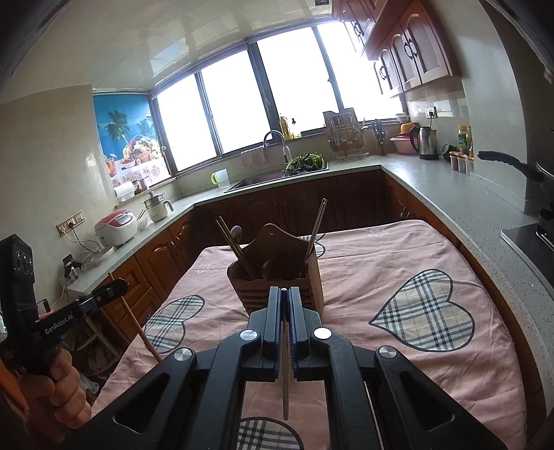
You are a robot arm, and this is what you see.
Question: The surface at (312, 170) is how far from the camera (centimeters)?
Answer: 148.9 cm.

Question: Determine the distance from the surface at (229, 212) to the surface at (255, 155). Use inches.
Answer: 25.9 in.

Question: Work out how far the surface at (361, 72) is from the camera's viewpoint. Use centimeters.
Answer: 145.9 cm.

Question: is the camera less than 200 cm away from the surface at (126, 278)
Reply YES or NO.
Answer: YES.

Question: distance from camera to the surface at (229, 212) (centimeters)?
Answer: 157.4 cm.

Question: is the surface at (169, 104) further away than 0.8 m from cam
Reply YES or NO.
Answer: YES.

